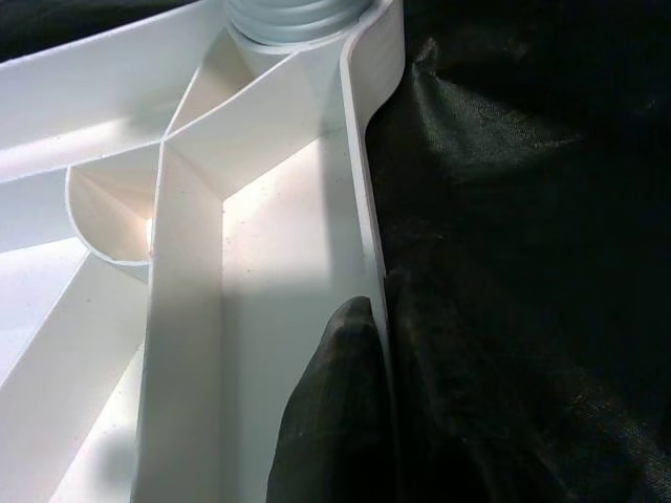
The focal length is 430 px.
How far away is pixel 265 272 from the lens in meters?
0.14

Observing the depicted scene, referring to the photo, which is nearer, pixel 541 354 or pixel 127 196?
pixel 541 354

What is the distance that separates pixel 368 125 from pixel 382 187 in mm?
22

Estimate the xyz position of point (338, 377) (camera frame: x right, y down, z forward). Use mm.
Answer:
(0, 19, 65)

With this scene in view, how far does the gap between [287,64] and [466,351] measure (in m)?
0.10

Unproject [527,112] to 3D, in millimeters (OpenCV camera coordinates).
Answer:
(60, -44, 132)

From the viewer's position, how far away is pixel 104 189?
150 millimetres

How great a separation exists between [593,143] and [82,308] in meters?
0.17

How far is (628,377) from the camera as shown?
0.332 feet

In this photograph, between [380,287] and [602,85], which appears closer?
[380,287]

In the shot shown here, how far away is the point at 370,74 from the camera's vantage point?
12.5 cm

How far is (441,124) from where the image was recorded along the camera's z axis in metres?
0.14

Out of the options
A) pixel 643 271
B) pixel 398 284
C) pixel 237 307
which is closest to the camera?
pixel 398 284

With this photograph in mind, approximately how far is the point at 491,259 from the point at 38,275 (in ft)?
0.56

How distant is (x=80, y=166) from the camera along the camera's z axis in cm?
14.2

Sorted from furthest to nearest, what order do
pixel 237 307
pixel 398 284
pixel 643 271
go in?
pixel 237 307 → pixel 643 271 → pixel 398 284

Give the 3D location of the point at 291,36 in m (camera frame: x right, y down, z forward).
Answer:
(-0.013, -0.064, 0.124)

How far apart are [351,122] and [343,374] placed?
71 millimetres

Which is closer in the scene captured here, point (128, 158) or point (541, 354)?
point (541, 354)

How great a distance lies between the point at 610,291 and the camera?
10.9 cm

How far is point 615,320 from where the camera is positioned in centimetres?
10.7

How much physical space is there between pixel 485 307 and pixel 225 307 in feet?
0.27

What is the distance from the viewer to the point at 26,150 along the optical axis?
0.661 ft
